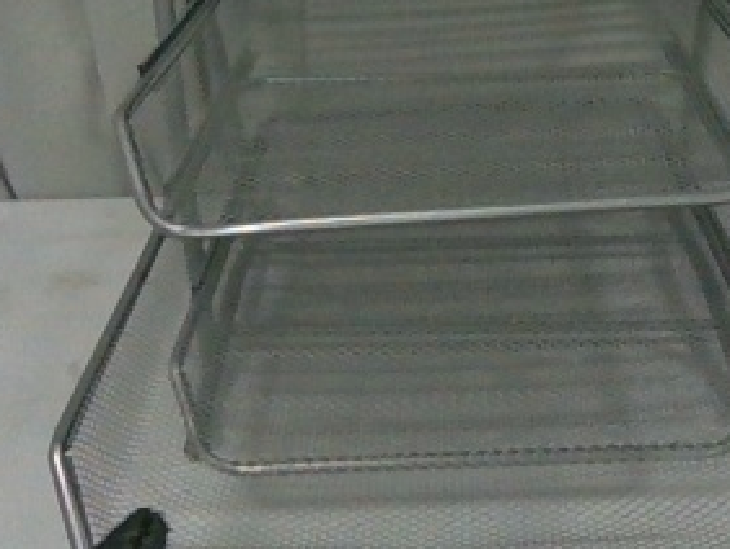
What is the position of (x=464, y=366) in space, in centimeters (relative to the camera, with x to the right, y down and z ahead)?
(5.5, 5.0, 56.2)

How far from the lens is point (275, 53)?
0.70 meters

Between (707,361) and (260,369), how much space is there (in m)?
0.24

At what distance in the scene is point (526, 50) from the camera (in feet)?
2.25

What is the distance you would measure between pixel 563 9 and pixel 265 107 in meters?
0.20

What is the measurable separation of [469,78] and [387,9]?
0.07 meters

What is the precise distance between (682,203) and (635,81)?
1.089ft

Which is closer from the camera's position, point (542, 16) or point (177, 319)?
point (177, 319)

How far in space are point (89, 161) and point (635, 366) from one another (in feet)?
1.39

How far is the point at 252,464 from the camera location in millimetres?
487

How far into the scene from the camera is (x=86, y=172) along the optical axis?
0.77 meters

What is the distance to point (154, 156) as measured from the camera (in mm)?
444

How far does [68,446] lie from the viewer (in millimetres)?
341

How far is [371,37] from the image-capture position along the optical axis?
0.69m

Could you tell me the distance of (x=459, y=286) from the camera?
0.63 m

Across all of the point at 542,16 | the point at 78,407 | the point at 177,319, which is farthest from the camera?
the point at 542,16

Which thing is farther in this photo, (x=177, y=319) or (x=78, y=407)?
(x=177, y=319)

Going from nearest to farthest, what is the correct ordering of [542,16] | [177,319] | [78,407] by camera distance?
[78,407], [177,319], [542,16]

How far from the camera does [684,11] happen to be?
55.4 cm

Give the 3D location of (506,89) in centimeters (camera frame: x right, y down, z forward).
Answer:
(9.6, -12.5, 69.4)

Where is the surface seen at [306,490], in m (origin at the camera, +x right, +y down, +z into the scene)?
(-0.027, 0.102, 0.490)

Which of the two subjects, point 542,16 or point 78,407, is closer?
point 78,407

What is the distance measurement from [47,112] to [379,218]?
43.0 cm
